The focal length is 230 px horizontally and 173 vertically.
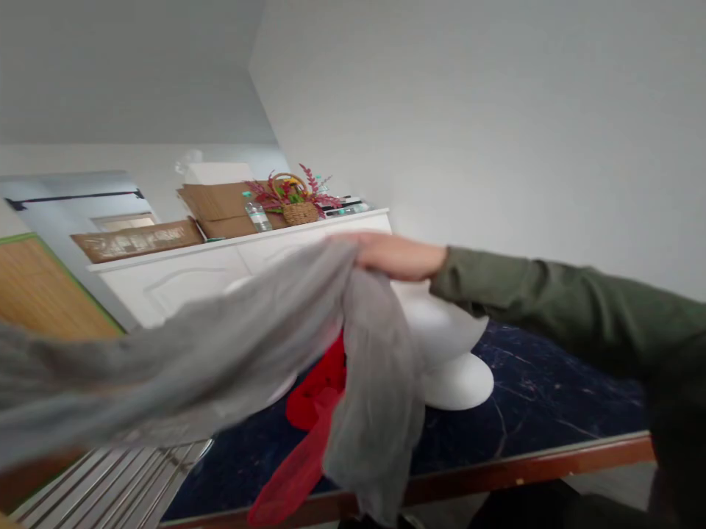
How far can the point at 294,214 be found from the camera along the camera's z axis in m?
1.02

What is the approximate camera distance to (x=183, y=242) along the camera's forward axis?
0.88 m

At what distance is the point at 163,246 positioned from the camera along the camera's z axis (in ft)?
2.82

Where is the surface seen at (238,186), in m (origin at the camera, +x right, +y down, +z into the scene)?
(-0.472, -0.427, 1.011)

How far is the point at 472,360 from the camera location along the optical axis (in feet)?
1.37

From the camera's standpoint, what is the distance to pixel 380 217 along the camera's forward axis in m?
1.29

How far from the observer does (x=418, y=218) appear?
4.421ft

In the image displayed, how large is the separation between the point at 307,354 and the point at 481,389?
1.235ft

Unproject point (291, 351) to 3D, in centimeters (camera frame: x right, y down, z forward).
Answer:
(-3.9, 7.4, 14.8)

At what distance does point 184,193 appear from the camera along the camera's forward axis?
960 millimetres

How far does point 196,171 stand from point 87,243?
1.622ft

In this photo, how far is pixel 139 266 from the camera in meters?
0.82

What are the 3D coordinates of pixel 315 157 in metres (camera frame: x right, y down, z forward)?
(-0.261, -1.012, 1.720)

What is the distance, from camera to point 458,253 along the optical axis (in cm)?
18.8
